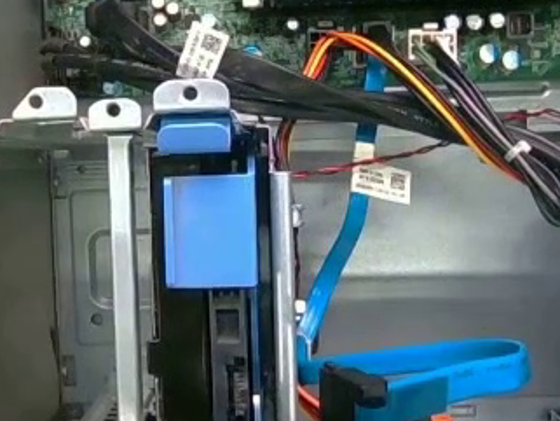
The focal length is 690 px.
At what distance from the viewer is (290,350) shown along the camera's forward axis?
174mm

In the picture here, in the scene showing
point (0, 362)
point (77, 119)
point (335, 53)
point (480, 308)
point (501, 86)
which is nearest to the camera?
point (77, 119)

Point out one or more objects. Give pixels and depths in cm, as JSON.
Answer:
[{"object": "disk", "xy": [204, 212], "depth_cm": 15.9}]

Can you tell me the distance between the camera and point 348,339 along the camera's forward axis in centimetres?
32.4

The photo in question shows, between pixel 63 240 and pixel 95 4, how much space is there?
0.368ft

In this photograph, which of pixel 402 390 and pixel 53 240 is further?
pixel 53 240

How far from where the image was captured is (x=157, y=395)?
0.167 metres

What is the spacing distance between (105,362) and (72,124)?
0.182 metres

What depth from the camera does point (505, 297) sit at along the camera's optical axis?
0.324 meters

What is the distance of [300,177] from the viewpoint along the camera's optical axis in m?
0.316

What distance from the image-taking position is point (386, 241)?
0.322 meters

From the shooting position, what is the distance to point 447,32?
27.6cm

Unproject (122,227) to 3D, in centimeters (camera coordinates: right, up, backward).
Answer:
(-3.7, -0.4, -16.2)

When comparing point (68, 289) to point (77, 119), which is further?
point (68, 289)

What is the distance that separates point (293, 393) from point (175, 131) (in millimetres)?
72

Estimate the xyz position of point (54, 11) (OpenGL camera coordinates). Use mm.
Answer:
(-98, 86, -290)

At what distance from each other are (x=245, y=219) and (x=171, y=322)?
31 mm

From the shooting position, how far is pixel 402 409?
17.6 cm
